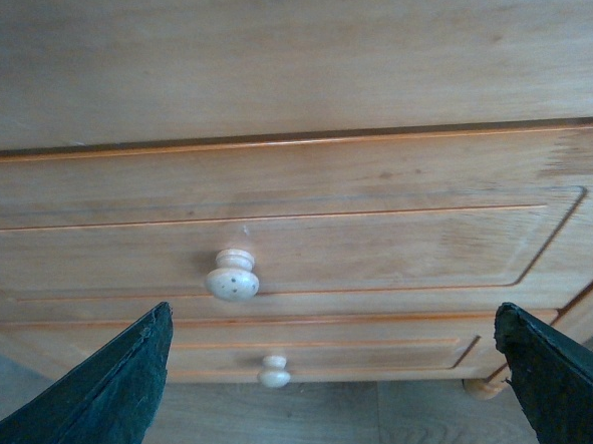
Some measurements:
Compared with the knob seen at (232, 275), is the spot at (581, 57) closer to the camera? Yes.
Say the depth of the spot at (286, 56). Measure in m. 0.104 meters.
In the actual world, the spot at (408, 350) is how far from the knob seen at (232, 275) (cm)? 17.5 centimeters.
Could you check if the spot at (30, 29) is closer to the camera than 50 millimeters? No.
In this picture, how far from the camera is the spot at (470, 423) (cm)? 43.1 centimeters.
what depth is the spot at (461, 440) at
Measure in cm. 42.2 centimeters.
